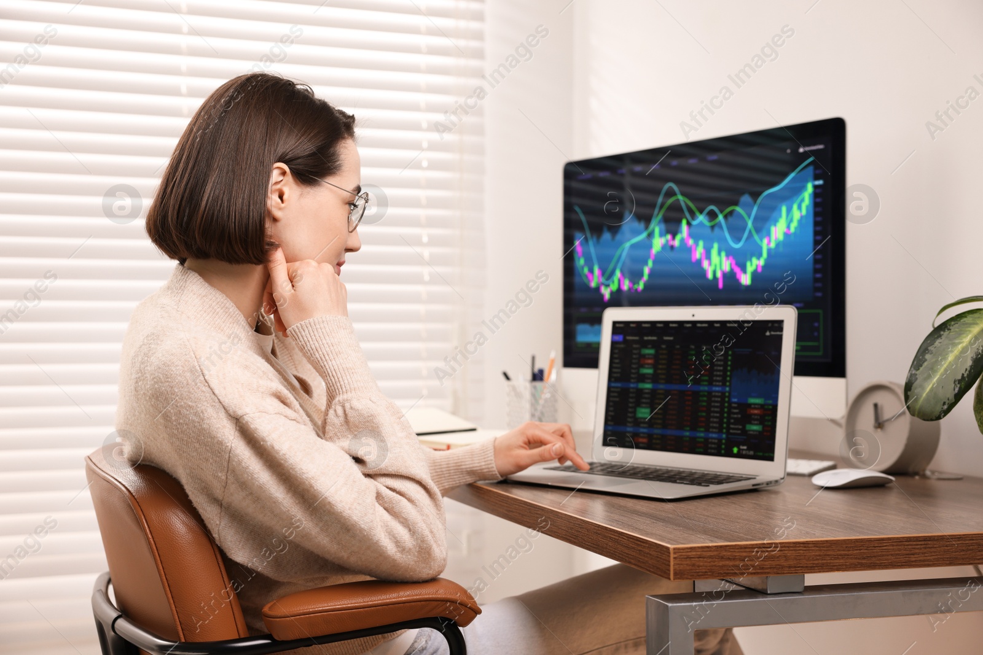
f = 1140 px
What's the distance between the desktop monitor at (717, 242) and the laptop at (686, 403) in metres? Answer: 0.36 meters.
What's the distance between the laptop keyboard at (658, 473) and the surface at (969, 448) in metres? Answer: 0.48 meters.
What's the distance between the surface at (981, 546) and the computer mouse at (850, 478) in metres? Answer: 0.28 meters.
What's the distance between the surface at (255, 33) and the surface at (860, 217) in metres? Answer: 1.37 meters.
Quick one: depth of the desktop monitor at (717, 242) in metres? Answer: 1.98 meters.
